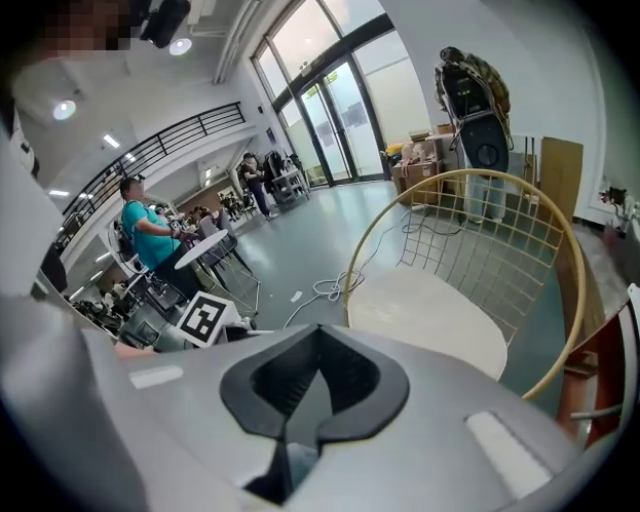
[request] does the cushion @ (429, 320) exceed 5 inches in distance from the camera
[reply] Yep.
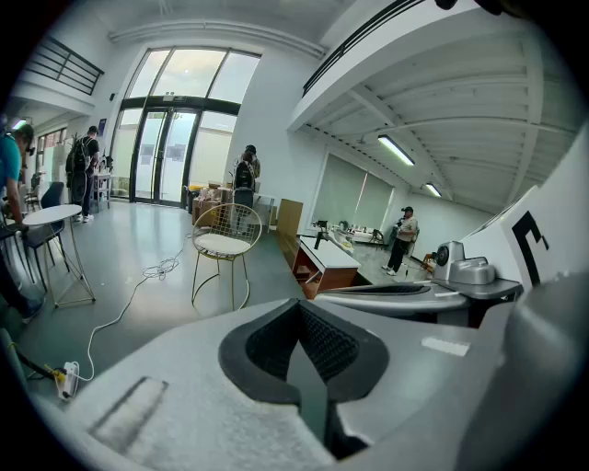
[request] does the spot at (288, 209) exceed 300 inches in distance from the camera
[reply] Nope.
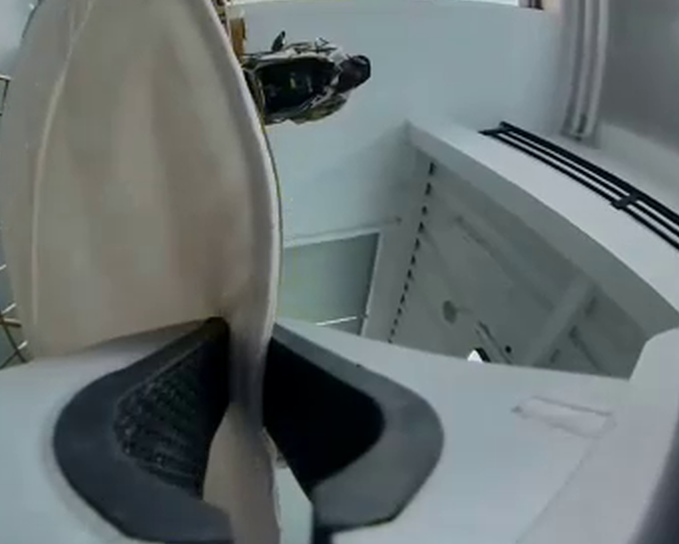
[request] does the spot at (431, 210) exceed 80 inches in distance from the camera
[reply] Yep.
